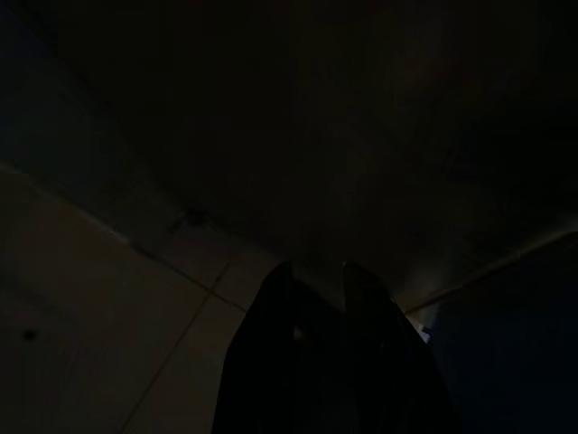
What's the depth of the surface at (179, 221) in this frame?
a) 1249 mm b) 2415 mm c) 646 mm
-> c)
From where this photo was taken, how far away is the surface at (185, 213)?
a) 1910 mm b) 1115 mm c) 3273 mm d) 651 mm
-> d)
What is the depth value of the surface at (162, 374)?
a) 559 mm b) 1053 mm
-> a)
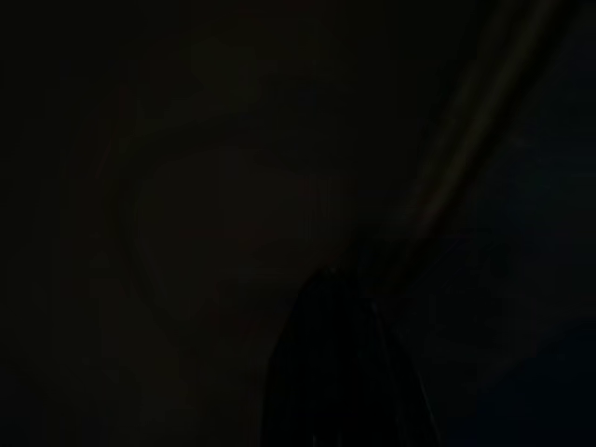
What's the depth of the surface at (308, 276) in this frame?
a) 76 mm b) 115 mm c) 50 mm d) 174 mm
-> b)
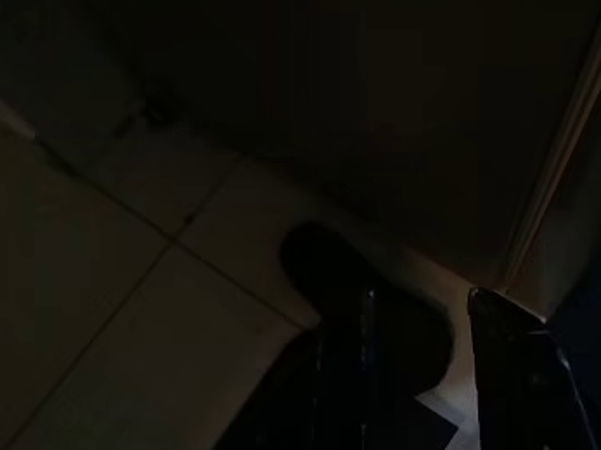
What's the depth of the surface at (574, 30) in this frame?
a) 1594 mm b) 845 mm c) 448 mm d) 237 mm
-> d)
